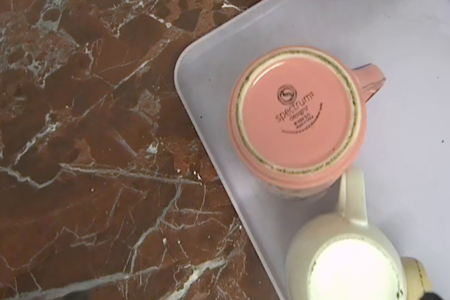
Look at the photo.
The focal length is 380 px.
Scanning the photo bottom row first and moving up, which gets encountered later, the white mug seen at (342, 261) or the pink ghost-print mug seen at (298, 112)?
The pink ghost-print mug.
Would you need to add to the pink ghost-print mug seen at (298, 112)'s x-coordinate to reach the centre's x?
No.
If pixels are streamed from the bottom row upward, does the pink ghost-print mug seen at (298, 112) arrive after the white mug seen at (342, 261)?
Yes.
